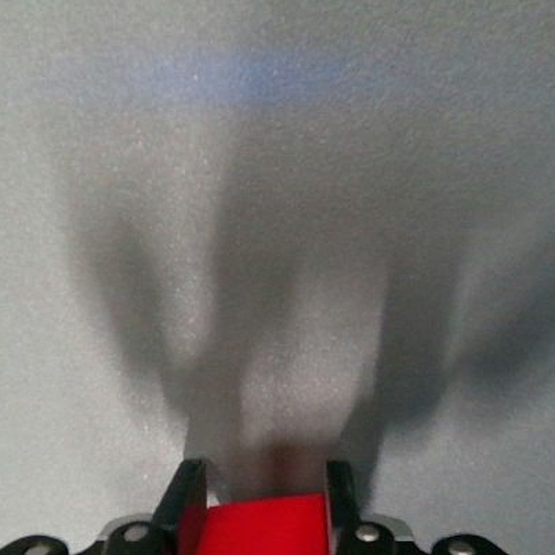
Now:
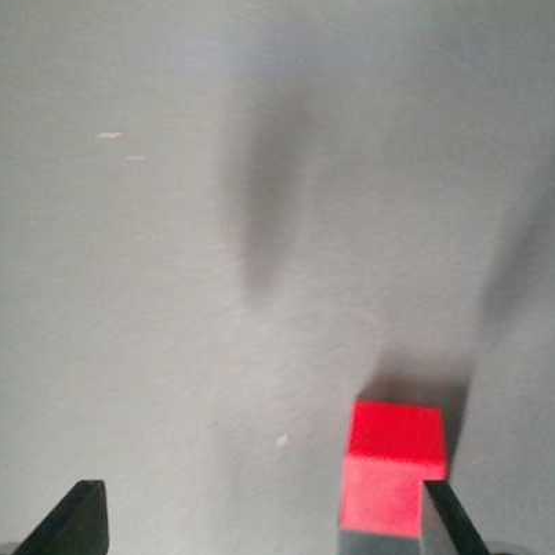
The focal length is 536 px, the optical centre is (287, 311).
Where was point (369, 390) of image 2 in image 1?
[229, 483]
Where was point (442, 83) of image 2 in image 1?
[242, 44]
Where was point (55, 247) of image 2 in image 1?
out of view
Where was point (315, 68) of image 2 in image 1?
[35, 36]
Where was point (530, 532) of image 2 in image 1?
out of view
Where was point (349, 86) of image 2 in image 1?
[98, 61]
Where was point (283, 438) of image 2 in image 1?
hidden
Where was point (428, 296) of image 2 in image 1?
[284, 357]
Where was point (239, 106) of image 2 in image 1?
out of view
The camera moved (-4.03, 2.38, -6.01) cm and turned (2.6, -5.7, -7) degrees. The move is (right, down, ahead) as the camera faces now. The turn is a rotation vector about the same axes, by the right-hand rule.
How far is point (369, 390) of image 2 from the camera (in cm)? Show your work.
Same point in image 1: (229, 483)
Lens distortion: small
With the camera's turn undone = (229, 483) rotated by (-2.6, 5.7, 7) degrees = (260, 504)
Shift in y = 504 - 390 = 114 px
Pixels from centre = 504 - 311 = 193 px
Depth = (focal length * move down - pixels from centre * move ahead) / shift = (536 * 2.38 - 193 * (-6.01)) / 114 = (1275.68 - (-1159.93)) / 114 = 2435.61 / 114 = 21.4 cm
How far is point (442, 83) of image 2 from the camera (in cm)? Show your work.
Same point in image 1: (242, 44)
Lens distortion: small
With the camera's turn undone = (242, 44) rotated by (-2.6, 5.7, 7) degrees = (326, 74)
Shift in x = 326 - 442 = -116 px
Pixels from centre = 326 - 287 = 39 px
Depth = (focal length * move right - pixels from centre * move ahead) / shift = (536 * (-4.03) - 39 * (-6.01)) / (-116) = (-2160.08 - (-234.39)) / (-116) = -1925.69 / (-116) = 16.6 cm
